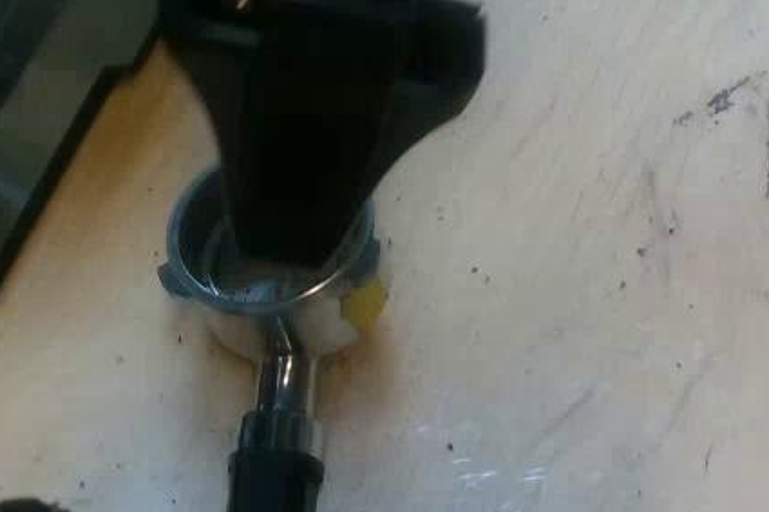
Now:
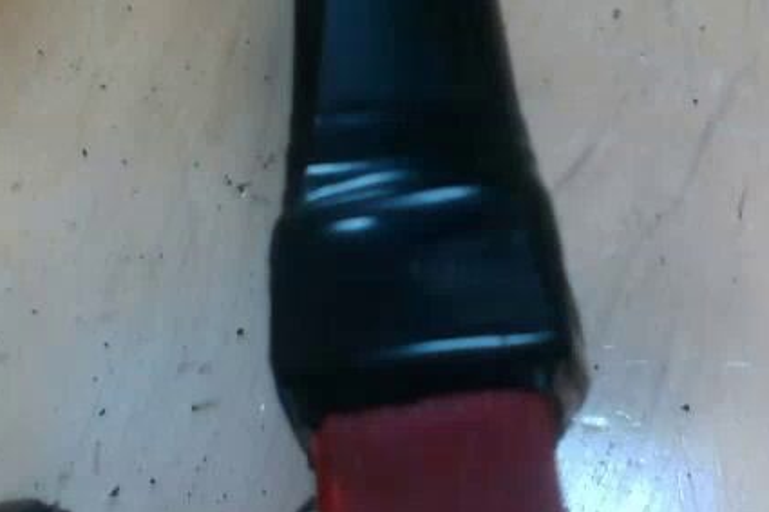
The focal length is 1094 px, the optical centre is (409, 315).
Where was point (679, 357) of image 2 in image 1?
out of view
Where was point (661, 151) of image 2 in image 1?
[647, 402]
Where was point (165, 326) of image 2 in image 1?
[224, 492]
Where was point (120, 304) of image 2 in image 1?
[190, 469]
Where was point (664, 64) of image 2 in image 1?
[658, 331]
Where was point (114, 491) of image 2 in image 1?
out of view
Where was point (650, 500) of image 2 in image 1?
out of view
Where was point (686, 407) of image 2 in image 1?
out of view
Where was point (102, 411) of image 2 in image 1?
out of view
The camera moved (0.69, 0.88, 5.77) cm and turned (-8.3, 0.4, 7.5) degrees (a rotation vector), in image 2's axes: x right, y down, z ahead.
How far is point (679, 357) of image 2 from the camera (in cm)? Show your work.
Same point in image 1: out of view, so can't triangulate
Estimated depth ≈ 24.6 cm
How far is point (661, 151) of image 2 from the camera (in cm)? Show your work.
Same point in image 1: (647, 402)
Lens distortion: small
With the camera's turn undone = (647, 402) rotated by (8.3, -0.4, -7.5) degrees = (638, 212)
Parallax in y = 212 − 151 = 61 px
Pixels from centre = 212 − 315 = -103 px
Depth = (focal length × move down − pixels from centre × move ahead) / parallax = (1094 × 0.88 − (-103) × 5.77) / 61 = (962.72 − (-594.31)) / 61 = 1557.03 / 61 = 25.5 cm
